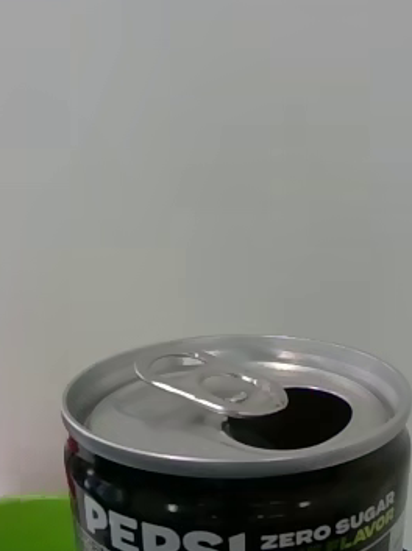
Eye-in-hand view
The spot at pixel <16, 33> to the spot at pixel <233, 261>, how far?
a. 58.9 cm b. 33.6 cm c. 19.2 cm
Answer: c.
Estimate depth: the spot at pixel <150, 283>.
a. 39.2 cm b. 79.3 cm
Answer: a.
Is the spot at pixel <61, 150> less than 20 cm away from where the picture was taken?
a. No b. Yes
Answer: a.
